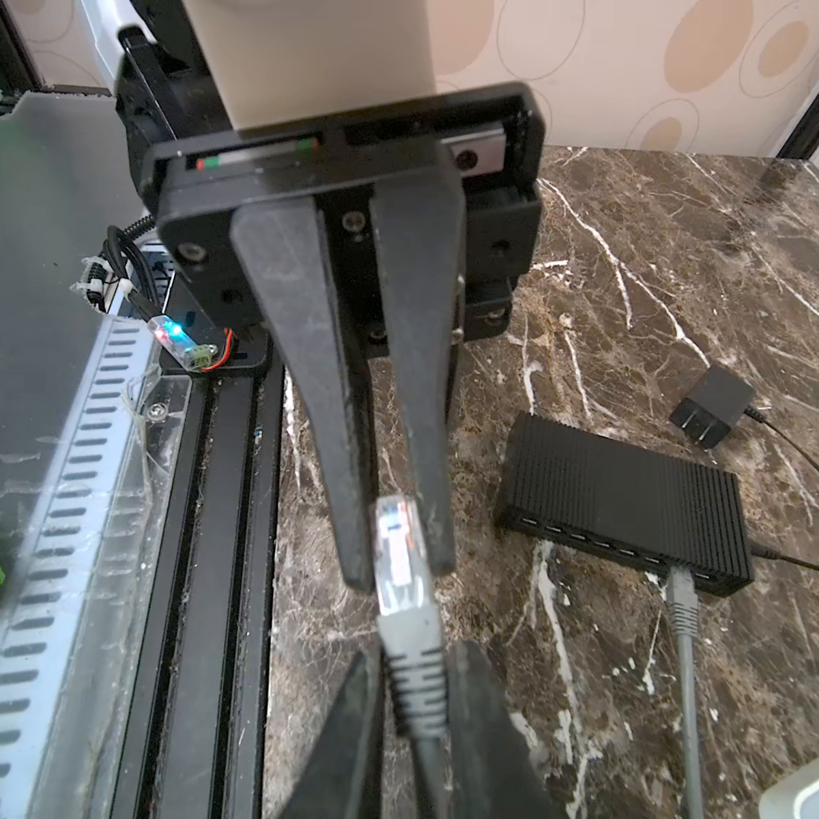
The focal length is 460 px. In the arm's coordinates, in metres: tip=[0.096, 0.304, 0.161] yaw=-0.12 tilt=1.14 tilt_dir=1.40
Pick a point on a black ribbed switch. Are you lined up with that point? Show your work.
Black ribbed switch: at (624, 497)
Going straight down, the gripper lands at: (411, 667)
Offset right in the image ≈ 0.141 m
Offset up in the image ≈ 0.109 m
Image right, in the arm's axes = (cos(yaw), sin(yaw)) = (cos(-0.12), sin(-0.12)) = (0.993, -0.120)
Image up, in the arm's axes = (-sin(yaw), cos(yaw)) = (0.120, 0.993)
Move = offset right * image right + offset up * image up = 0.141 * (0.993, -0.120) + 0.109 * (0.120, 0.993) = (0.153, 0.091) m
New position = tip + move = (0.096, 0.304) + (0.153, 0.091) = (0.249, 0.395) m
Length of the move = sqrt(0.153^2 + 0.091^2) = 0.178 m
Lined up (within 0.02 m)? 0.178 >= 0.02, so no
